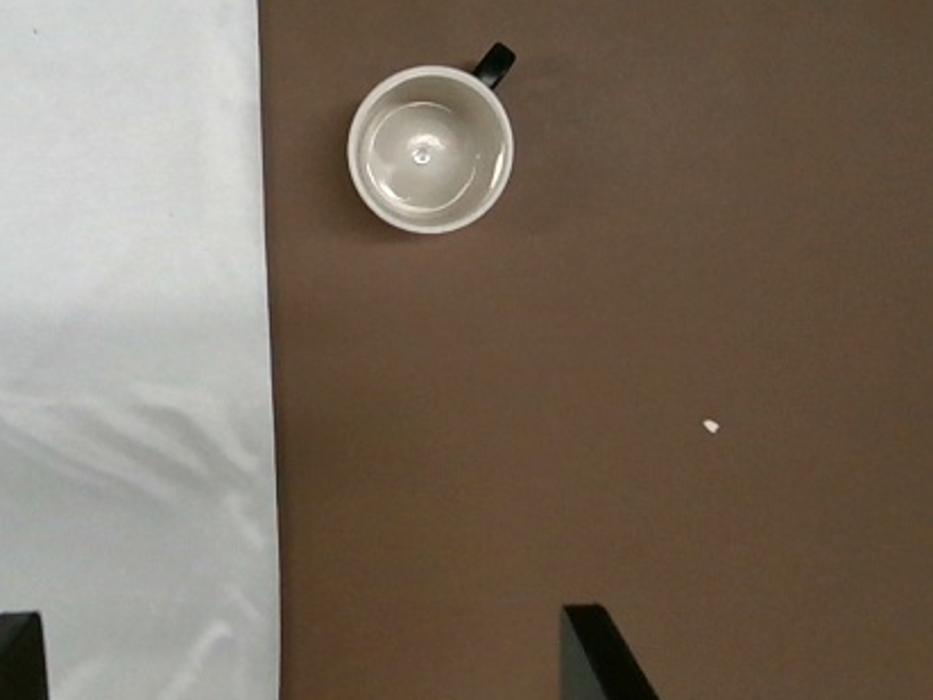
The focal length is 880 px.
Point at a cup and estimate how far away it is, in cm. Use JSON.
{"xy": [431, 139], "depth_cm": 58.5}
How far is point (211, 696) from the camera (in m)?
0.632
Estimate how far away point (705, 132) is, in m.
0.586
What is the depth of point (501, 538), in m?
0.618
